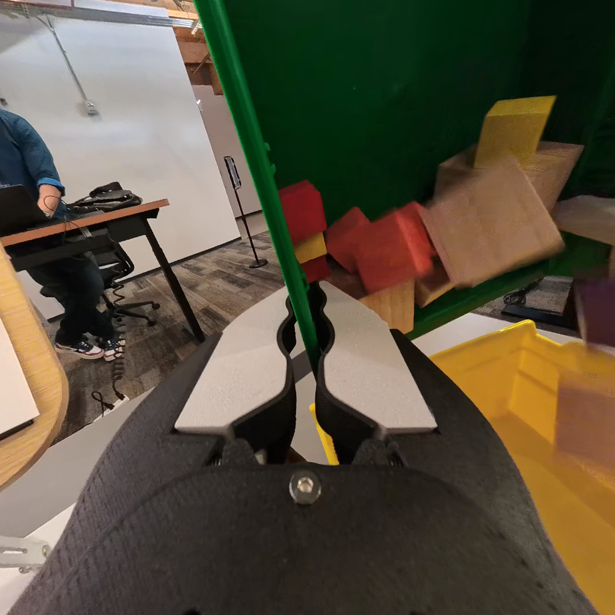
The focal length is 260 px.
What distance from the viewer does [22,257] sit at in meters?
1.05

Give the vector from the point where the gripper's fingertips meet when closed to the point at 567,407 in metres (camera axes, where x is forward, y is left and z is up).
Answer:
(0.035, -0.180, -0.079)

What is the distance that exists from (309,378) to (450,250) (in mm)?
272

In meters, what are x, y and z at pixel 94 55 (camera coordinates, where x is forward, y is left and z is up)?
(3.042, 2.513, 2.973)

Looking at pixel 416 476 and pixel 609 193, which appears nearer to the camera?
pixel 416 476

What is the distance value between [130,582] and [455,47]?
238mm

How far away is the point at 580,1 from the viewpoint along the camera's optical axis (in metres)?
0.13

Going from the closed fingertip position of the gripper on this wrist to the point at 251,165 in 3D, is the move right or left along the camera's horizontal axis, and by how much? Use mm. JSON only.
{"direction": "left", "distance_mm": 17}

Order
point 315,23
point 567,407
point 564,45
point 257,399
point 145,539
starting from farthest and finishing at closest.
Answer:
point 567,407
point 564,45
point 315,23
point 257,399
point 145,539

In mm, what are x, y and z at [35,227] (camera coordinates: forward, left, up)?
(1095, 1155, 338)

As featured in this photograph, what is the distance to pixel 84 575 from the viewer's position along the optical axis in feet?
0.13

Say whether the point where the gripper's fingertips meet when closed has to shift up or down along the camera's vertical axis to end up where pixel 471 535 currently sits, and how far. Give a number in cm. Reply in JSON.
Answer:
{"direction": "down", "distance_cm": 4.8}

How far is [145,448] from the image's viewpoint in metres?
0.06

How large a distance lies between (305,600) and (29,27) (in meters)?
4.93

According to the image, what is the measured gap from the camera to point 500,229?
0.14m

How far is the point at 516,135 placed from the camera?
0.13 m

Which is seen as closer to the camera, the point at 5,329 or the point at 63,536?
the point at 63,536

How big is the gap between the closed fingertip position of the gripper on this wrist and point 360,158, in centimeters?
8.6

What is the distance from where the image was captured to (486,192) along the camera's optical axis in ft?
0.44

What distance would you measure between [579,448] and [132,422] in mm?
261

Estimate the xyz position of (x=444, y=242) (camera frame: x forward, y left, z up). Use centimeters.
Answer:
(14.5, -7.7, 3.6)

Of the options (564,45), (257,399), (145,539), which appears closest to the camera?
(145,539)

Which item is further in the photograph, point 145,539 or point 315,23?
point 315,23

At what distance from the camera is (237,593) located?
1.48 inches

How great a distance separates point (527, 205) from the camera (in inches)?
5.08

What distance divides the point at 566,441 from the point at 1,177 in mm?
2293
